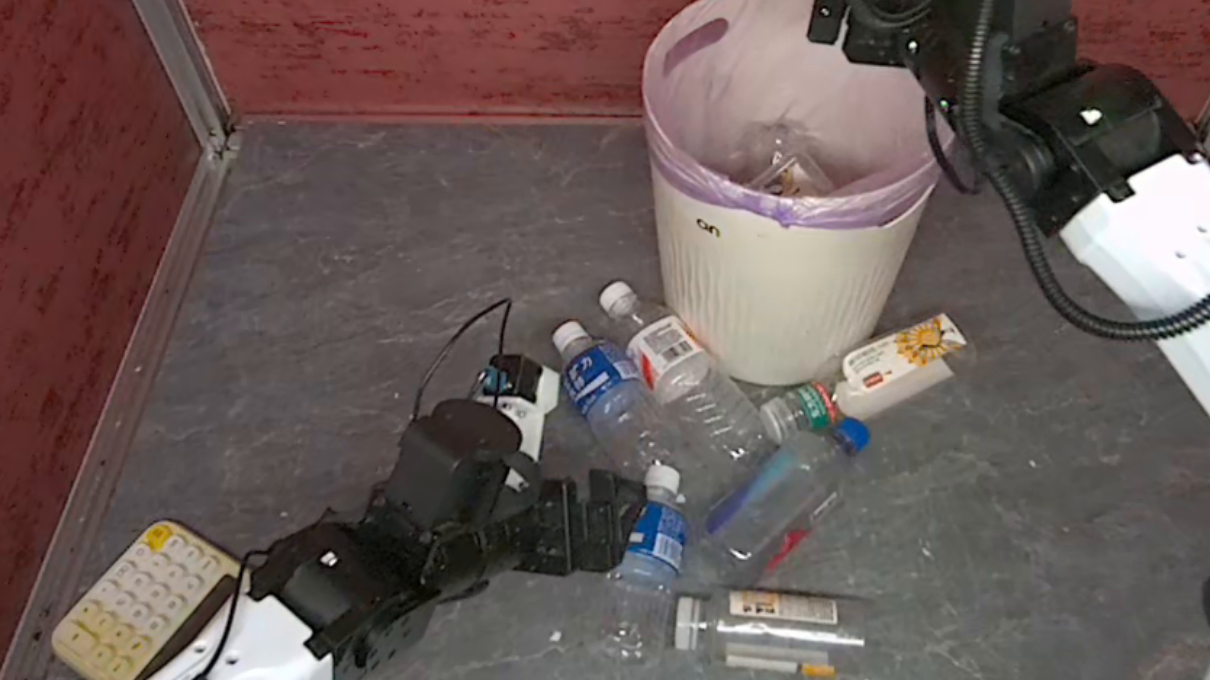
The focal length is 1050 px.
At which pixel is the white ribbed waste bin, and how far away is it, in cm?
(795, 306), 90.2 cm
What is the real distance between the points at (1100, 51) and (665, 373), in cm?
63.4
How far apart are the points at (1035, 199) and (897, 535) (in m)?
0.47
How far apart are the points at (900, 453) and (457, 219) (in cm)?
52.8
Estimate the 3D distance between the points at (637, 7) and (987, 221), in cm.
44.9
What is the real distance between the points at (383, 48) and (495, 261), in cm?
29.1
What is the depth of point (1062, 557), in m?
0.91
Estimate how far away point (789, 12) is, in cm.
94.7
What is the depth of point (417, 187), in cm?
118.7
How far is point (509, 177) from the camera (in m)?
1.19
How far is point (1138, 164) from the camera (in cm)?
50.9
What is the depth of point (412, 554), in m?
0.61
